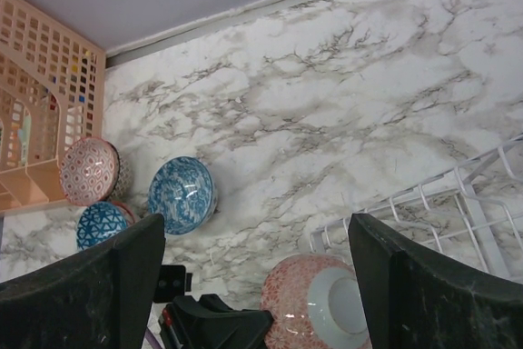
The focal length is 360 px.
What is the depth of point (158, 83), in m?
0.68
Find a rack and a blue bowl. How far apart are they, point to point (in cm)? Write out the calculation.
Rack: pixel (42, 71), depth ≈ 61.2 cm
Blue bowl: pixel (183, 191), depth ≈ 58.3 cm
Offset in the image plane ≈ 32.7 cm
Depth offset = 61.2 - 58.3 = 2.9 cm
Total distance = sqrt(offset in the image plane^2 + depth offset^2) = sqrt(32.7^2 + 2.9^2) = 32.8 cm
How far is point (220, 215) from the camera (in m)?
0.57
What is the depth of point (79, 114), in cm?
67.3
